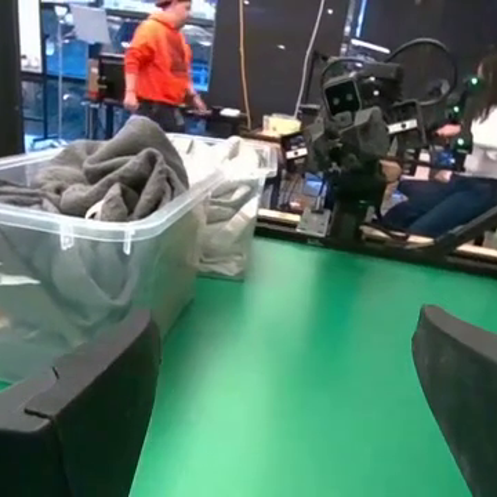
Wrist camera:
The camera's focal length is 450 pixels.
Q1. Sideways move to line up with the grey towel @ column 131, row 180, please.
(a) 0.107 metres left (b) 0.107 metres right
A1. a

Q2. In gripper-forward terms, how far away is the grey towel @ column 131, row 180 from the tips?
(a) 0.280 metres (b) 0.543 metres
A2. a

